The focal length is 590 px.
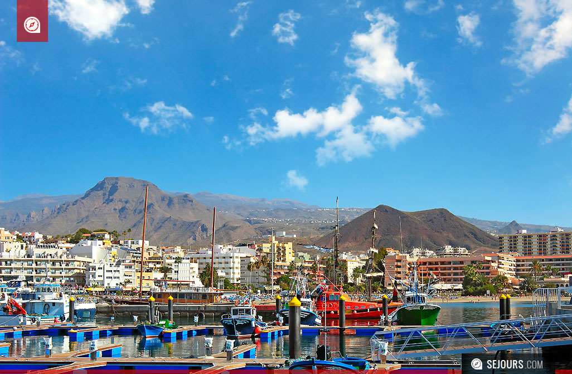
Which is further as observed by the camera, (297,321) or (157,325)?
(157,325)

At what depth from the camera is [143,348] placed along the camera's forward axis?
45.1 m

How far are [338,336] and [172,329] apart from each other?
14.7 meters

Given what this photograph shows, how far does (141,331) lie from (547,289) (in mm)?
32984

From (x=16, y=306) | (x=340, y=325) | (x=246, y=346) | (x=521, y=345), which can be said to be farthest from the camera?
(x=16, y=306)

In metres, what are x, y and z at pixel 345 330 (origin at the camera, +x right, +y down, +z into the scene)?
(5.67, 13.52, 55.88)

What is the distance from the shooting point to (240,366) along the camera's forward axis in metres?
28.5

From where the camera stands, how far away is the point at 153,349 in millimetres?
44281

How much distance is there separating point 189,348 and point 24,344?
47.1ft

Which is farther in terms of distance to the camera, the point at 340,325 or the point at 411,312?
the point at 411,312

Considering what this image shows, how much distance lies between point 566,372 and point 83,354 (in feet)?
83.8

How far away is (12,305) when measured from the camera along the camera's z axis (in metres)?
69.4

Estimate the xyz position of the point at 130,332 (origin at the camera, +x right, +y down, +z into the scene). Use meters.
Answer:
(-14.27, 13.40, 54.31)

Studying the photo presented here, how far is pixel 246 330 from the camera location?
49875 mm

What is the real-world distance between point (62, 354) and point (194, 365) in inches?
361

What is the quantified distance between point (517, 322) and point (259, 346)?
66.1 ft

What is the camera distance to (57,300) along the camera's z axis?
3002 inches

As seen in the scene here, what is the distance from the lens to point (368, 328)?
55.5 m

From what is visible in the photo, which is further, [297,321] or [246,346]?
[246,346]

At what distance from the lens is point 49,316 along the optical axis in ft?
233

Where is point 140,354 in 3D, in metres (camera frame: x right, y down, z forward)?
(-10.10, 11.65, 41.09)

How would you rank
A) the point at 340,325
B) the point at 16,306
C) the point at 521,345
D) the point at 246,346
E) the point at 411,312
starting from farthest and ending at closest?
the point at 16,306 > the point at 411,312 > the point at 340,325 > the point at 246,346 > the point at 521,345

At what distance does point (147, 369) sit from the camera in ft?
101
